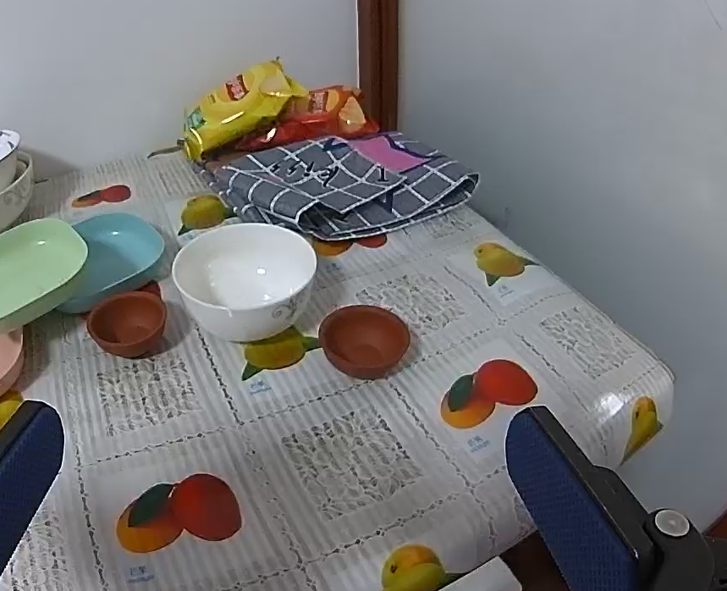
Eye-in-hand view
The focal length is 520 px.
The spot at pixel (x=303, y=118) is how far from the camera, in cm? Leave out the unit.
69.3
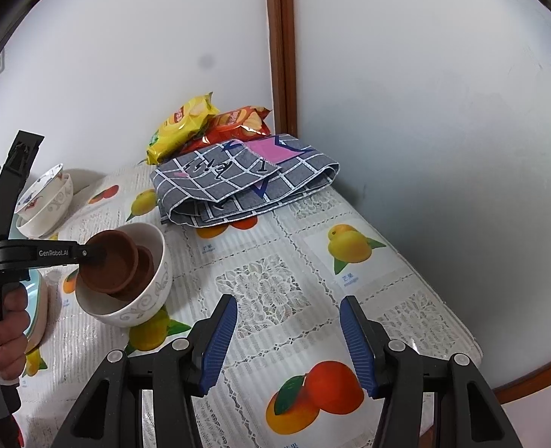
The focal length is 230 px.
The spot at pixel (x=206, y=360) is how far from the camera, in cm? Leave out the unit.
6.3
